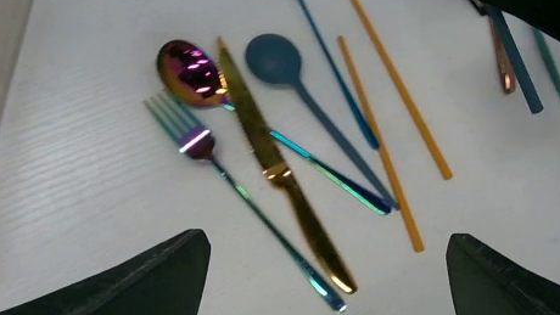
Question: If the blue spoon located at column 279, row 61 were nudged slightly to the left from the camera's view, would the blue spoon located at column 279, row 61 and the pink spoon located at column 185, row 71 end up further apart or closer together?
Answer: Closer together.

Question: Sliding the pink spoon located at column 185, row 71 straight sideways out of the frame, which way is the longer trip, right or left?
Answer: Right.

